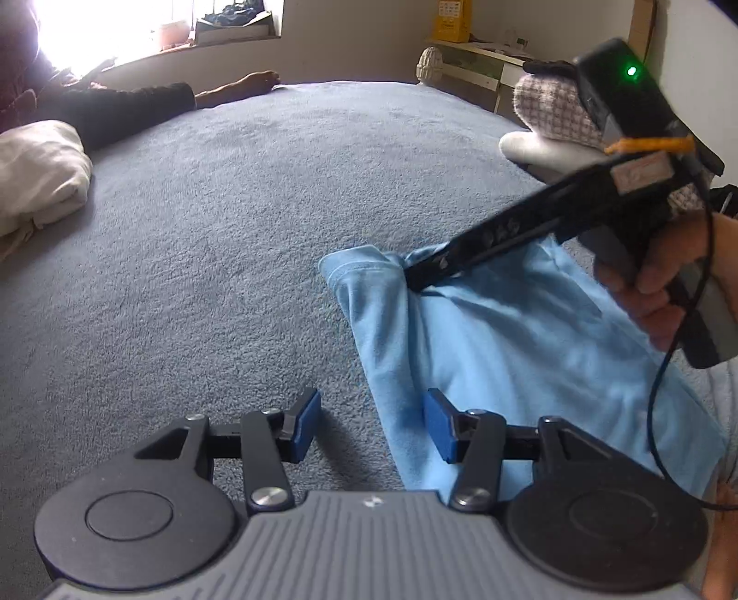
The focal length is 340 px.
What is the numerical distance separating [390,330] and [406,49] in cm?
177.1

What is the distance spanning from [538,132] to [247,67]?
1372 millimetres

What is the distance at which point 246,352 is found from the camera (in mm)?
182

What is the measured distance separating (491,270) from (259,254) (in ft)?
0.547

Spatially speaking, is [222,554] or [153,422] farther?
[153,422]

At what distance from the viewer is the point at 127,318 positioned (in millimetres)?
186

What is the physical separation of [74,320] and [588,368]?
0.353 meters

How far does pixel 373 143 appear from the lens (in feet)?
1.399

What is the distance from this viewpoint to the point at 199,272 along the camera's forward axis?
22.2cm

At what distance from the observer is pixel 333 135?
0.442 metres

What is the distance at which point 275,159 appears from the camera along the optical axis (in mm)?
365

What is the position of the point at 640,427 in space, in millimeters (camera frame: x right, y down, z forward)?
(170, 77, 155)

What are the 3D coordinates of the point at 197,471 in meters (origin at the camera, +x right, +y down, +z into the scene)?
(-0.038, 0.037, 0.063)

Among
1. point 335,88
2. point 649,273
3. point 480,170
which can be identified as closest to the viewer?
point 649,273

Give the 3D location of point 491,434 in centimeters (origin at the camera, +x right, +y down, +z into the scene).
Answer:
(3.3, 3.5, 8.3)

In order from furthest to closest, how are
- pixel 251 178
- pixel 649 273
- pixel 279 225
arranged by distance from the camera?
pixel 251 178
pixel 279 225
pixel 649 273

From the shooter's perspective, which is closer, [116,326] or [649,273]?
[649,273]

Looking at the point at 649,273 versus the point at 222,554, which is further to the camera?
the point at 649,273

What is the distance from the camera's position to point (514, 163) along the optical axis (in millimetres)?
449

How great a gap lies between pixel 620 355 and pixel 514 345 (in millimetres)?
92

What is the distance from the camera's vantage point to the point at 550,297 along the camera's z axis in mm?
224

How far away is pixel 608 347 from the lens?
197 millimetres

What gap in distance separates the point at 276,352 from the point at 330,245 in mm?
103
